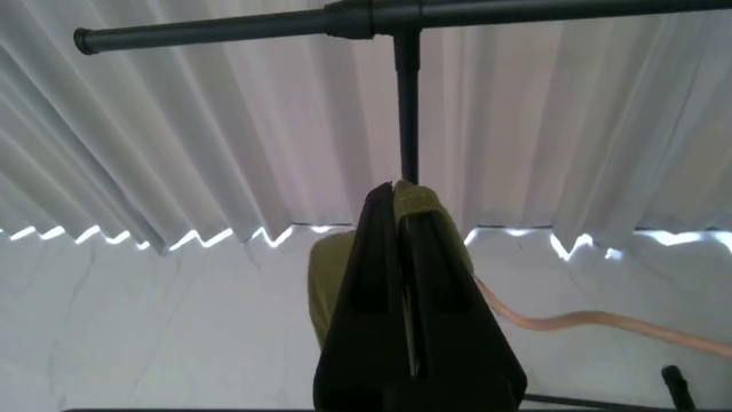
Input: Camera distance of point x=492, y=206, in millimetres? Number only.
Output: 1452
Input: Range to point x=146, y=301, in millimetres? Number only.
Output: 1539
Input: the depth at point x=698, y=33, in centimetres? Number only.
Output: 87.5
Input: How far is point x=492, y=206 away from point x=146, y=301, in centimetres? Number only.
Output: 147.1
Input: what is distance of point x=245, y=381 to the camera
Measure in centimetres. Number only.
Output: 124.9
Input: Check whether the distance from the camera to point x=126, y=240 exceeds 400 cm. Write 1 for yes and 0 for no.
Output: 0
